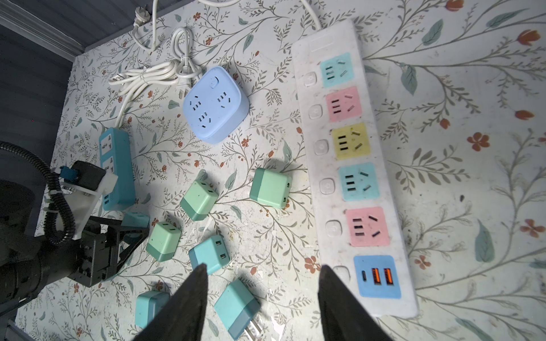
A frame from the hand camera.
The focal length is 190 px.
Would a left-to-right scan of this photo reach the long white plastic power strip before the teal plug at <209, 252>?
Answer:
no
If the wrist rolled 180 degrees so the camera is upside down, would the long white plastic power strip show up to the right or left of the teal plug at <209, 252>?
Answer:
left
